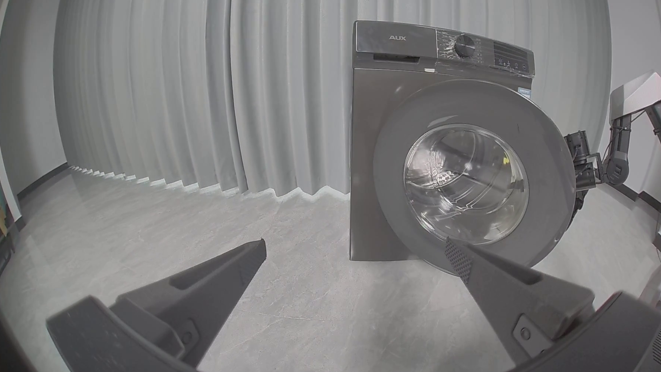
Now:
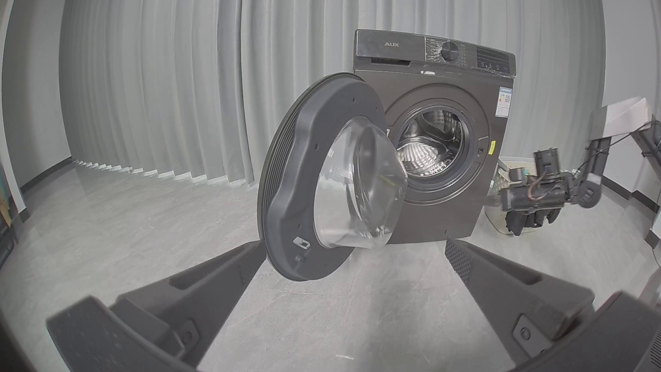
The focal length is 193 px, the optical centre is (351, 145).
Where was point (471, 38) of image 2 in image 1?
[483, 34]
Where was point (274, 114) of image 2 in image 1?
[267, 119]
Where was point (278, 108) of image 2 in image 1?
[271, 112]
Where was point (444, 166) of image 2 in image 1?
[453, 174]
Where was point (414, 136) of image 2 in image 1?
[420, 141]
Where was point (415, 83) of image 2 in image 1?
[426, 83]
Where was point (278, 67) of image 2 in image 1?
[270, 67]
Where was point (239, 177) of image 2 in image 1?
[232, 186]
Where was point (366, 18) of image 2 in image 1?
[366, 12]
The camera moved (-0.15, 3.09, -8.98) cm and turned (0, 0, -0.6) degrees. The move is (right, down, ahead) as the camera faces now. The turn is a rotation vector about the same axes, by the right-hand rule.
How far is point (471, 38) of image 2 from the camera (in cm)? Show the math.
Same point in image 1: (483, 34)
Lens distortion: too large to triangulate
Depth ≈ 98.1 cm
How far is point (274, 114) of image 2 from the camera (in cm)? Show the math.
Same point in image 1: (267, 119)
Lens distortion: small
Without the rotation = (267, 119) rotated by (0, 0, 0.6) degrees = (267, 118)
Shift in x = 267 − 274 = -7 px, too small to triangulate
Depth ≈ 108.4 cm
